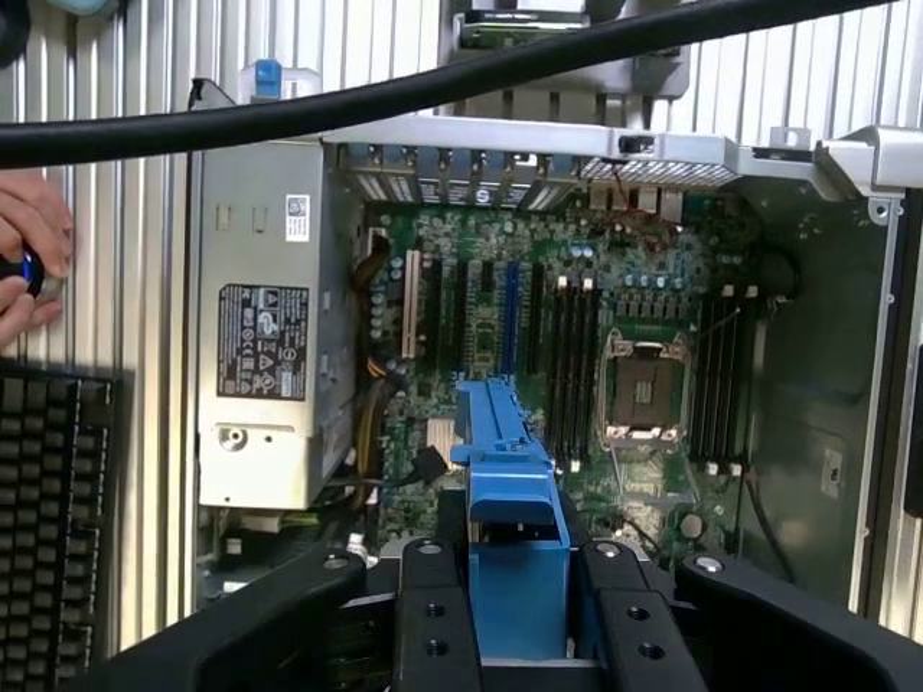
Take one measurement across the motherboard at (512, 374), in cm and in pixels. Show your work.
Real size ~ 30.8 cm
Opposite edges: (377, 372), (745, 378)
Size in the image = sqrt((745 - 377)**2 + (378 - 372)**2) = 368 px
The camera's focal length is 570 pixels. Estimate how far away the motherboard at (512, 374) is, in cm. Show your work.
Distance = focal length * real size / size in the image = 570 * 30.8 / 368 = 47.7 cm
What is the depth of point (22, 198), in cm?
44.0
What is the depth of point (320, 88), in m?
0.341
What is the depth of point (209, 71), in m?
0.463
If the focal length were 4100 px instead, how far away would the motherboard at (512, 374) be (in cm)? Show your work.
Distance = focal length * real size / size in the image = 4100 * 30.8 / 368 = 343.2 cm
